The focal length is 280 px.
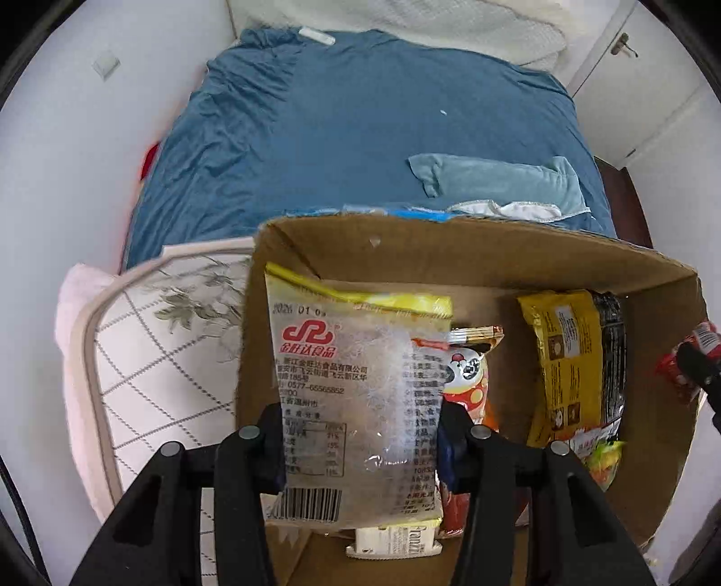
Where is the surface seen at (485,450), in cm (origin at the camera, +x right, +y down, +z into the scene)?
(3.3, 3.9, 6.2)

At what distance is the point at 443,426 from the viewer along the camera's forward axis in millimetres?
76

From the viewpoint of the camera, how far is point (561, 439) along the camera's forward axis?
14.5 cm

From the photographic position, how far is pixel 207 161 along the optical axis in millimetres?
581

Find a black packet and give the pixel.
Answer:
(611, 352)

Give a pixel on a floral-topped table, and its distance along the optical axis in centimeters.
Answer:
(149, 343), 18.2 centimeters

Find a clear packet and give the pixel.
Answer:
(356, 397)

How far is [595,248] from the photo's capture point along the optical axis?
0.111 meters

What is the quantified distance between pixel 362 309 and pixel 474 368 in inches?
4.27

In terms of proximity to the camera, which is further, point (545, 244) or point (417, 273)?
point (417, 273)

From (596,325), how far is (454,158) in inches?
22.62

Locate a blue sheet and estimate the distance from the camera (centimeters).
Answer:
(343, 135), 63.4 centimeters

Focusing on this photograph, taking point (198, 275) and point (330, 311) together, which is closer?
point (330, 311)

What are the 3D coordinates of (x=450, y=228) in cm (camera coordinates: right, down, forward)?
(4.0, -3.5, 11.8)

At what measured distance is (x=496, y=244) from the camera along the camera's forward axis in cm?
12.6

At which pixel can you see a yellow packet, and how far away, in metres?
(563,361), 0.159 metres

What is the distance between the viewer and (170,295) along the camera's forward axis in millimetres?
207

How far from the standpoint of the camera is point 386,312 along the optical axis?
0.286 feet

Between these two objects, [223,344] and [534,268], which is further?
[223,344]

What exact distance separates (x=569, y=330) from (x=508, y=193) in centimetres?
49.1

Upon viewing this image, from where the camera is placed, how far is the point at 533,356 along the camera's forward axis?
0.639 feet

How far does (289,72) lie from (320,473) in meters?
1.037
